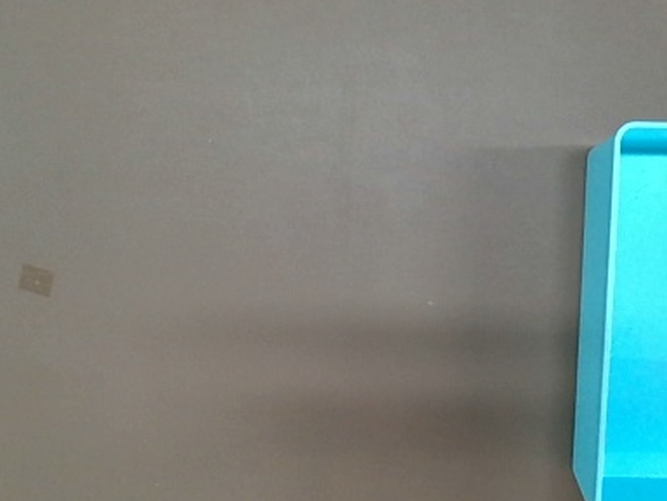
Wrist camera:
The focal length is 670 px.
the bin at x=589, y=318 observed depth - 547 mm
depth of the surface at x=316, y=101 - 592 mm
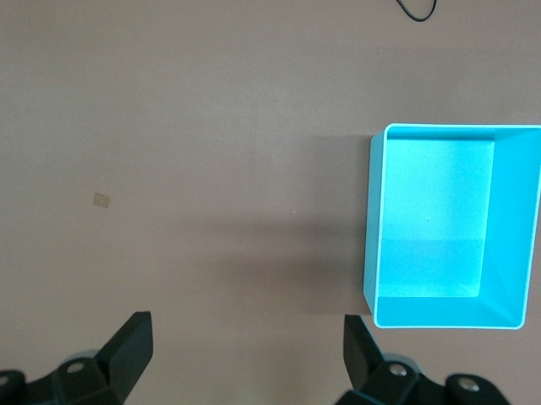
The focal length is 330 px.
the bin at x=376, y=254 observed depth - 516 mm
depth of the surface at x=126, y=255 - 613 mm
